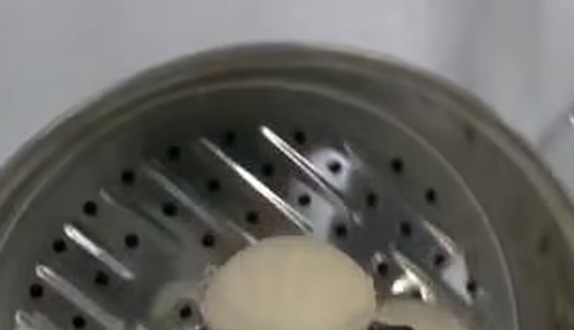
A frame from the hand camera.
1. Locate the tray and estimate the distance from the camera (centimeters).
x=125, y=221, 28.7 cm
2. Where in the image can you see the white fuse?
Can't see any white fuse.
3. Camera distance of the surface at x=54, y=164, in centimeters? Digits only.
26.0
